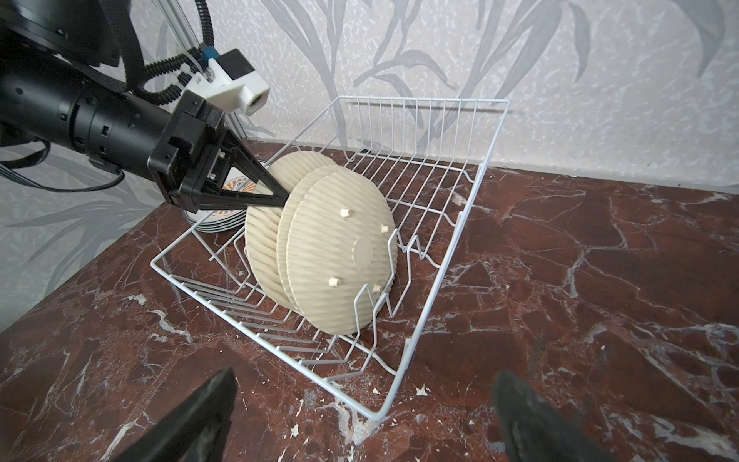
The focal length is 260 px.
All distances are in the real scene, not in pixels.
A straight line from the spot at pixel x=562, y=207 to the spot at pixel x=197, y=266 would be 0.624 meters long.
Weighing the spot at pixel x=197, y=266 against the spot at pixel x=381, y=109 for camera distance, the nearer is the spot at pixel x=197, y=266.
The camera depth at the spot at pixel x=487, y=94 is 0.460 meters.
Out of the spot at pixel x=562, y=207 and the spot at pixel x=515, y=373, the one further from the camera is the spot at pixel x=562, y=207.
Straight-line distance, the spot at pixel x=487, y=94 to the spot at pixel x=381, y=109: 0.210 meters.
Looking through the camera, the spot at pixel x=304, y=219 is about 0.260 meters away.
